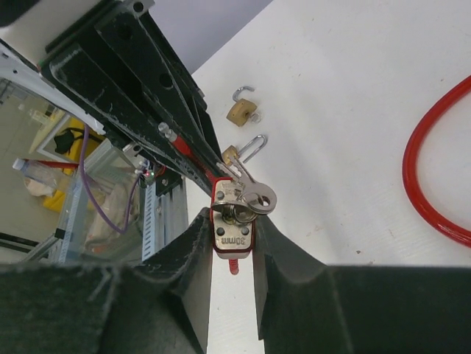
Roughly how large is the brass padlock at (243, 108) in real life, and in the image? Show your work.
Physical size ≈ 4.6 cm
Opposite edges: (233, 121), (250, 101)
Size in pixels = sqrt((250 - 233)^2 + (121 - 101)^2) = 26 px
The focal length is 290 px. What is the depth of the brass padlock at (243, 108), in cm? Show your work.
Depth = focal length * physical size / size in pixels = 290 * 4.6 / 26 = 51.3 cm
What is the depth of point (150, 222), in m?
0.568
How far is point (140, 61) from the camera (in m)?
0.163
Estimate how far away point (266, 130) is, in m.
0.461
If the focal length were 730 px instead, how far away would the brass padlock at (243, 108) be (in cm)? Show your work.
Depth = focal length * physical size / size in pixels = 730 * 4.6 / 26 = 129.2 cm
